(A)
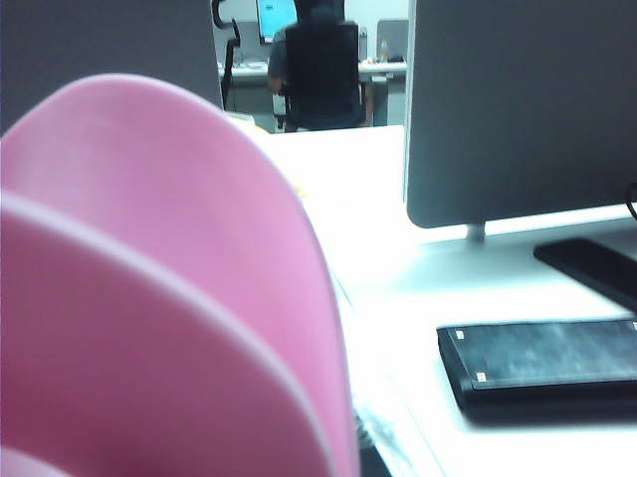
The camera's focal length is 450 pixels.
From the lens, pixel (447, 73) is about 47.7cm away.
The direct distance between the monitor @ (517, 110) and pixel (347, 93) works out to 245.1cm.
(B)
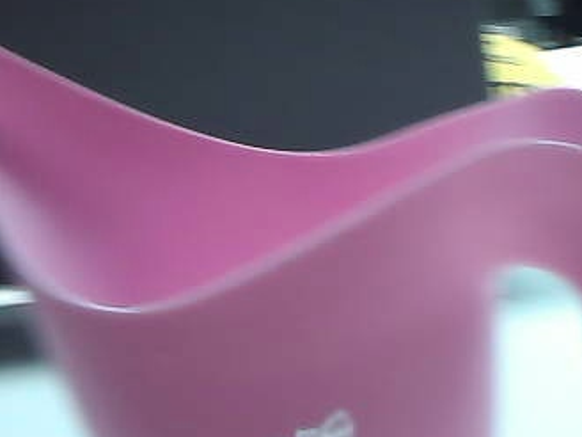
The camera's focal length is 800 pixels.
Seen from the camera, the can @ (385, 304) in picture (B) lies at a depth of 19.7cm.
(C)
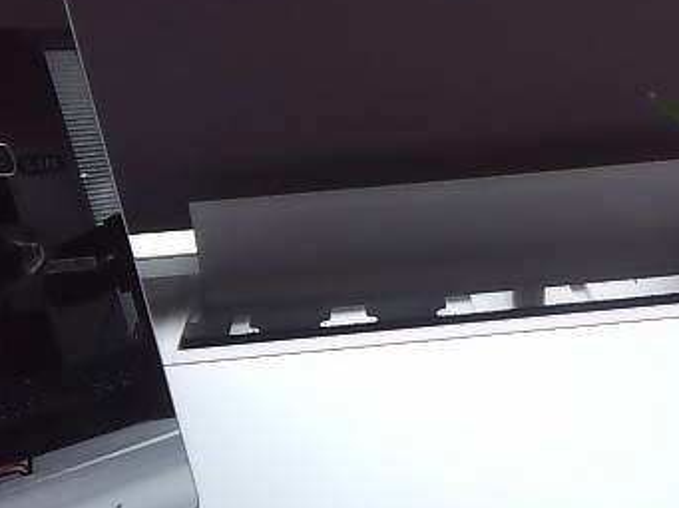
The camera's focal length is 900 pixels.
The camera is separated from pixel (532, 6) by 55.6cm.
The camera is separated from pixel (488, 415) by 42.2cm.
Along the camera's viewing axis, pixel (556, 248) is 56.5cm out.
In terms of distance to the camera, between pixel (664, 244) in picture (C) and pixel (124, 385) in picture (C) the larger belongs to pixel (664, 244) in picture (C).
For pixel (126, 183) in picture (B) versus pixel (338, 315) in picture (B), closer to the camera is pixel (338, 315) in picture (B).
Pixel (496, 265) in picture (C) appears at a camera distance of 57.0cm.
